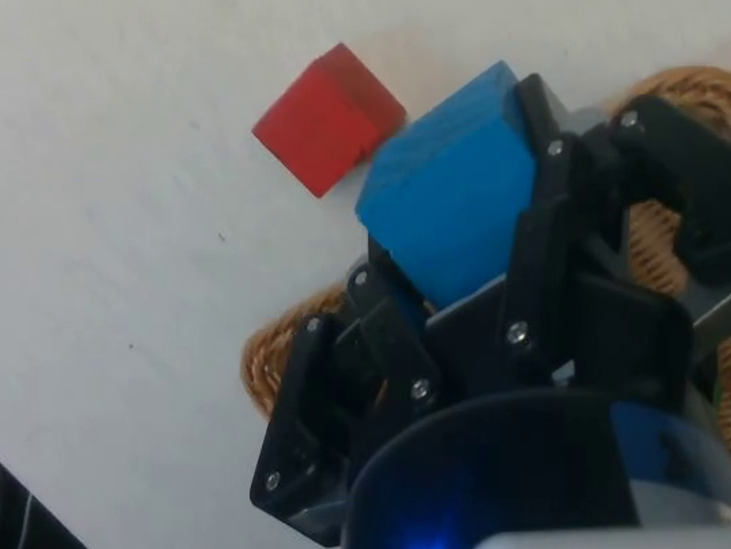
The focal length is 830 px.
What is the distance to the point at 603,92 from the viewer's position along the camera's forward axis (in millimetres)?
407

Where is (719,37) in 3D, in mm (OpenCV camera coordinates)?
(162, -108, 383)

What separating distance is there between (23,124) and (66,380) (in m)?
0.183

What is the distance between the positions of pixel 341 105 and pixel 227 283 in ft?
0.545

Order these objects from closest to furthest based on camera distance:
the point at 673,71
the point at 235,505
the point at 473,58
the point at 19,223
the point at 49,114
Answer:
the point at 673,71, the point at 473,58, the point at 49,114, the point at 19,223, the point at 235,505

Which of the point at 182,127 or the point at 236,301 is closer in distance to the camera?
the point at 182,127

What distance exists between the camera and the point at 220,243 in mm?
502

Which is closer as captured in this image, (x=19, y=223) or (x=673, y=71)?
(x=673, y=71)

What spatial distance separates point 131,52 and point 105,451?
0.966ft

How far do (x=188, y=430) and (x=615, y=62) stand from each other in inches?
14.39

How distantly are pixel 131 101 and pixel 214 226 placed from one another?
8.4 cm

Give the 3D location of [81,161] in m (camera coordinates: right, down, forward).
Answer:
(-0.170, -0.067, 0.501)

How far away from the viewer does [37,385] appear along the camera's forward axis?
23.34 inches

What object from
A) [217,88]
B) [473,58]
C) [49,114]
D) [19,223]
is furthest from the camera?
[19,223]

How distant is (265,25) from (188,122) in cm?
7.4

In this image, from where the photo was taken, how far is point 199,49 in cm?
45.1

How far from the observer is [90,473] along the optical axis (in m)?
0.619

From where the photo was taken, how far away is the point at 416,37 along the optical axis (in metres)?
0.418

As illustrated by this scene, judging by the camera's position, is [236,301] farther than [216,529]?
No

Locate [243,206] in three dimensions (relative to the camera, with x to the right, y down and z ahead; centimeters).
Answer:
(-7.1, -4.0, 48.6)

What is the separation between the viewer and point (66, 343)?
1.865ft

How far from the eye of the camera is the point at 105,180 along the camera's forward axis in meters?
0.503

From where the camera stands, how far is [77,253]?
53.2 cm
